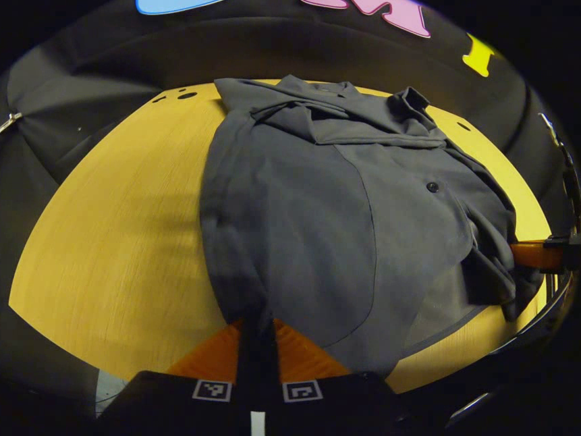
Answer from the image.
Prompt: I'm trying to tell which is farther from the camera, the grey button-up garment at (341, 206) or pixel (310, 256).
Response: the grey button-up garment at (341, 206)

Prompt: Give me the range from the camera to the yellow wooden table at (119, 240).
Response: about 0.167 metres

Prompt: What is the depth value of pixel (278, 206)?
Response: about 0.188 metres

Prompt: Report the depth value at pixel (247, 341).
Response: about 0.099 metres

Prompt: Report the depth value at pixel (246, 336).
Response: about 0.104 metres

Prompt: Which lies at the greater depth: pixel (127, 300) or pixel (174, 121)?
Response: pixel (174, 121)

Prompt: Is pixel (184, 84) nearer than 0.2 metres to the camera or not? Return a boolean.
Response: false

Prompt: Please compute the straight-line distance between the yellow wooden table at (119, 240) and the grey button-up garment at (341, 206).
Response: about 0.222 metres

